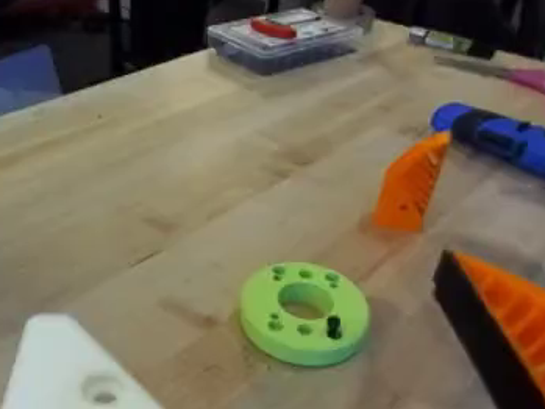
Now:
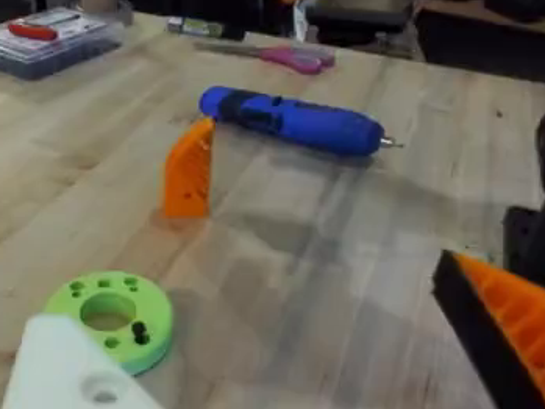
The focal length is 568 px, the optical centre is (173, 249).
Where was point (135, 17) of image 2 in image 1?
[375, 25]
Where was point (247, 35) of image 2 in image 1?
[497, 54]
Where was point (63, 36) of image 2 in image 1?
[301, 36]
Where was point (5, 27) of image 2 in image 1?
[248, 22]
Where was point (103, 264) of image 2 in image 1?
[307, 256]
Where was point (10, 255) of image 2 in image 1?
[219, 230]
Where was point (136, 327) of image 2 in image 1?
[332, 321]
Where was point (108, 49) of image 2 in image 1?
[343, 53]
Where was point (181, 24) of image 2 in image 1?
[425, 36]
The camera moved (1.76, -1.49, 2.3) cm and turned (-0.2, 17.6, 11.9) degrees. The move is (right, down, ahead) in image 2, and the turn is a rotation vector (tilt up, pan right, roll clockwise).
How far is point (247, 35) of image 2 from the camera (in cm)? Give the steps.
In image 1: (497, 54)
Lens distortion: small
Corrected for the turn = (497, 54) rotated by (0.2, -17.6, -11.9) degrees = (256, 33)
Disparity in x = 256 - 247 = 9 px, too small to triangulate
Depth: about 95.4 cm
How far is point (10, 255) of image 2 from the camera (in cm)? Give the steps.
In image 1: (219, 230)
Lens distortion: small
Corrected for the turn = (219, 230) rotated by (0.2, -17.6, -11.9) degrees = (38, 237)
Disparity in x = 38 - 10 = 28 px
Pixels from centre = 38 - 173 = -135 px
Depth = (focal length * move right - pixels from centre * move ahead) / disparity = (568 * 1.76 - (-135) * 2.3) / 28 = (999.68 - (-310.5)) / 28 = 1310.18 / 28 = 46.8 cm
